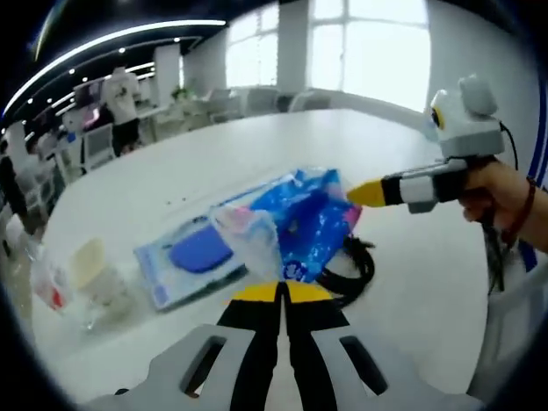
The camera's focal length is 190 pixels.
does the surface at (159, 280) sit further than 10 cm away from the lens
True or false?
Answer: True
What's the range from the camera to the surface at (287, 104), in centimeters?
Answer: 213.1 cm
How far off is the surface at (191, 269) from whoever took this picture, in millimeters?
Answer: 210 mm
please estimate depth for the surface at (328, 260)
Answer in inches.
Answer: 5.6 in
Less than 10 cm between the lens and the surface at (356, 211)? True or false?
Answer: False
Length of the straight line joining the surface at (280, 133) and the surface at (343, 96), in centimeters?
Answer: 195.8 cm
